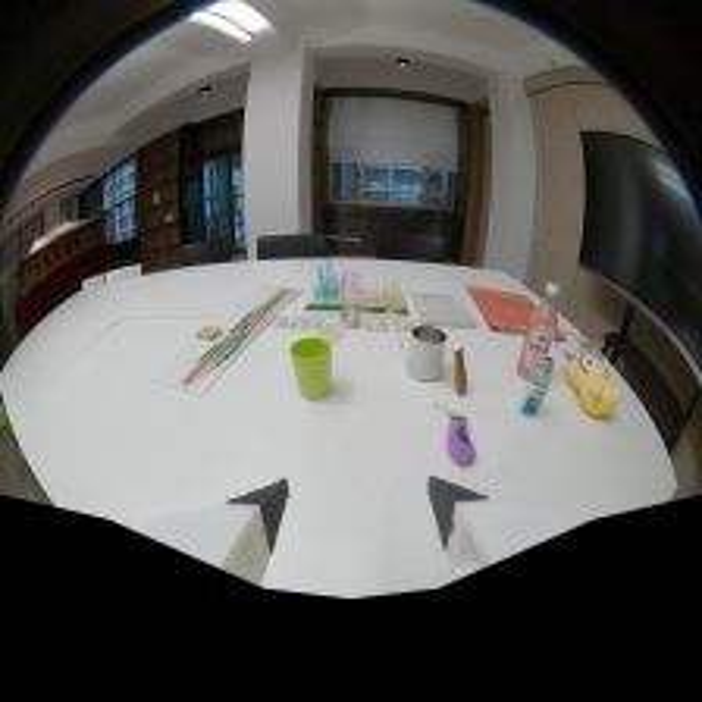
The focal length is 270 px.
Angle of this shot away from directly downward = 58 degrees
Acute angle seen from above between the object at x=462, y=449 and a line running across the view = 88 degrees
